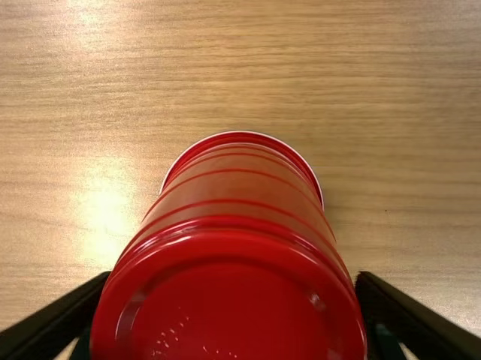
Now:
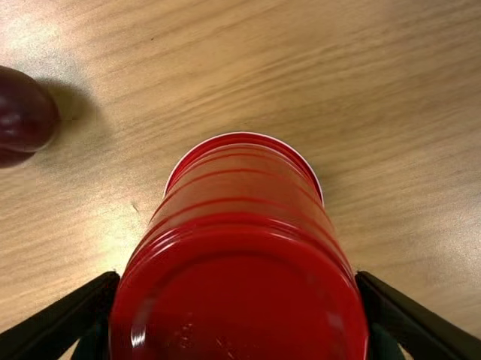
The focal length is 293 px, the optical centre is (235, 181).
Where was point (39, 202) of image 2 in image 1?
hidden
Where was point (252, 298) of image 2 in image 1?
moved
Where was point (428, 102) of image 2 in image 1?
out of view
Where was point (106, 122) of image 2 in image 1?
hidden
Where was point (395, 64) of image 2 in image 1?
out of view
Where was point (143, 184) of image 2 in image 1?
hidden
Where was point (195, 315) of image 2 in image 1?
moved
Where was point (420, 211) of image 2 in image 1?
out of view
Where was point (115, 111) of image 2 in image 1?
hidden
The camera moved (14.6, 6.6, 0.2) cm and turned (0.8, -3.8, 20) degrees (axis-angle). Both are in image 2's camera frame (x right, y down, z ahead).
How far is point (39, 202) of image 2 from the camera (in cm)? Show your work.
Match in image 1: hidden, so can't triangulate
Depth ≈ 18.5 cm
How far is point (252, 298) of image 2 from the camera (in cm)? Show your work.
Match in image 1: it moved, so can't triangulate
Depth ≈ 7.1 cm
